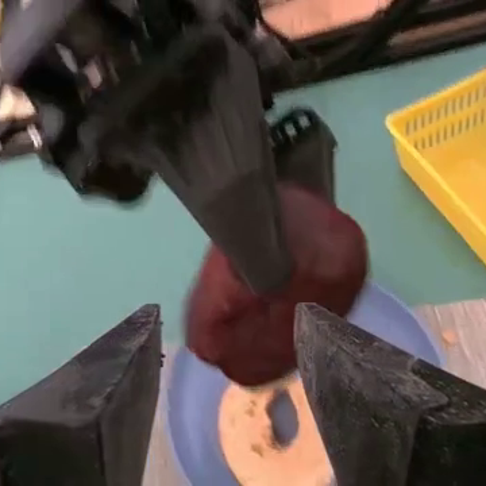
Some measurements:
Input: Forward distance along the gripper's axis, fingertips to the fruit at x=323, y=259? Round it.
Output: 0.04 m.
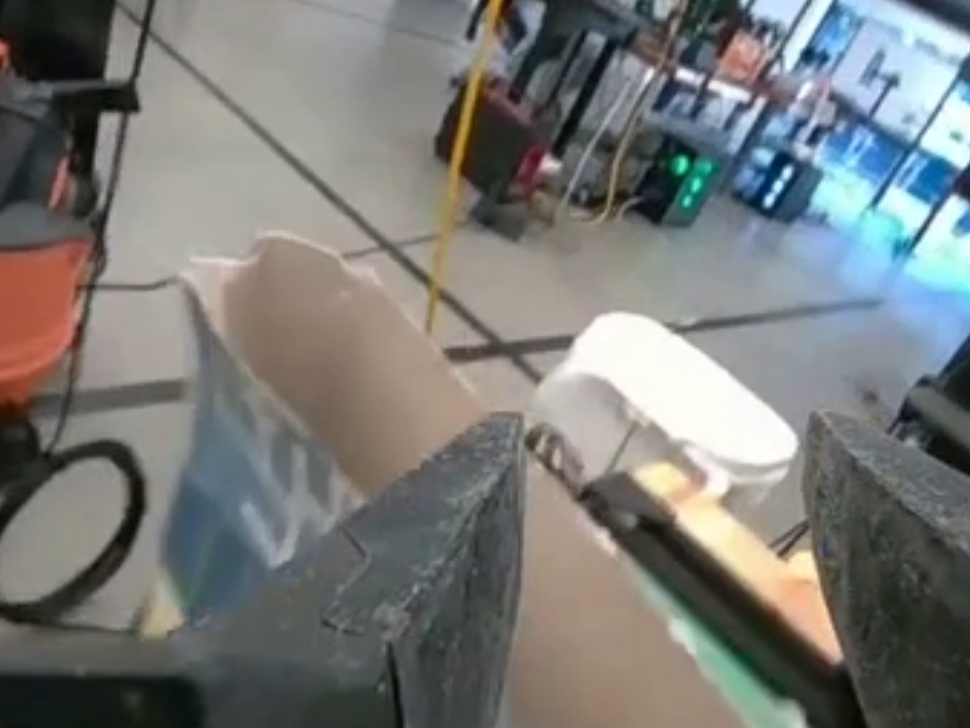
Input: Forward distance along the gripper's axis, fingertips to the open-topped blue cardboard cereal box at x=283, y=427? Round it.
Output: 0.11 m.
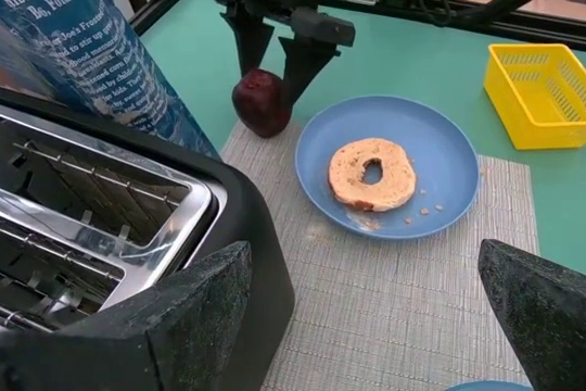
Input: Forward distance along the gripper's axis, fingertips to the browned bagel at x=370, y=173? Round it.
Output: 0.27 m.
